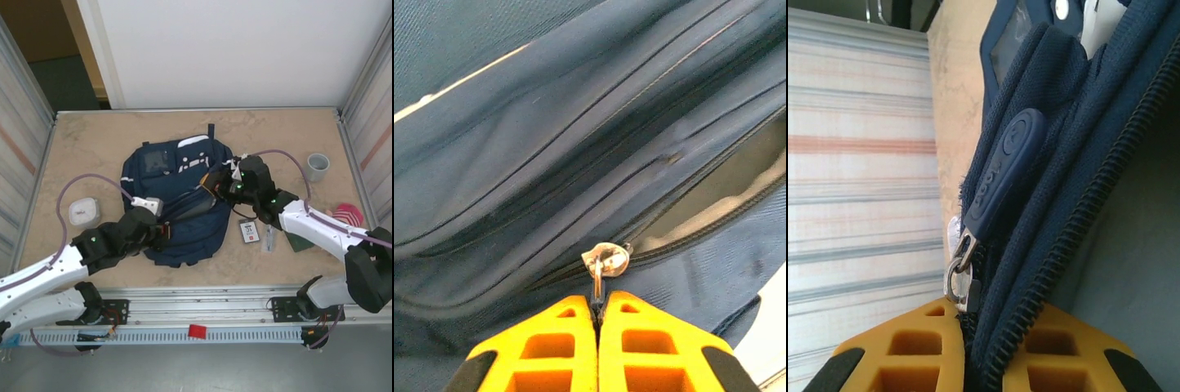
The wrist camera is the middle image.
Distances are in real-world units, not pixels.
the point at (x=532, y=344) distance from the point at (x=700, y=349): 4 cm
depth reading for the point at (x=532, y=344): 7 cm
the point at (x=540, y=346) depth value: 7 cm
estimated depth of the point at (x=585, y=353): 6 cm
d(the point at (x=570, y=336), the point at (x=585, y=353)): 1 cm
